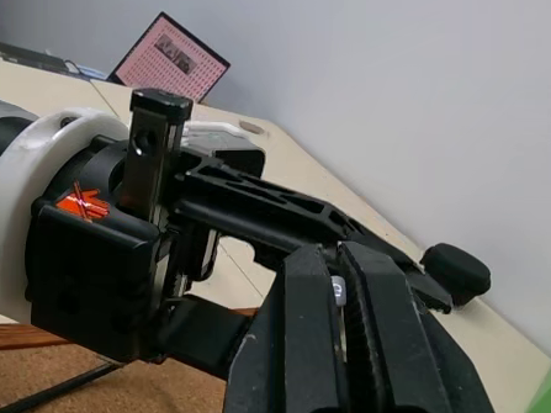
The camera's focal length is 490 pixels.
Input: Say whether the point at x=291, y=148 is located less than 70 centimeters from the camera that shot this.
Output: no
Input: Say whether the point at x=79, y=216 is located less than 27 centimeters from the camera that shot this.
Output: yes
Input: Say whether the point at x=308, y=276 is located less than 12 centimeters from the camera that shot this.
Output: yes
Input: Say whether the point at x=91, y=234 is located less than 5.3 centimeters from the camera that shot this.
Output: no
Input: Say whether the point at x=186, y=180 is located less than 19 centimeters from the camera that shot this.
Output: yes
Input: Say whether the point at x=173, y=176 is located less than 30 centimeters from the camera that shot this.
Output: yes
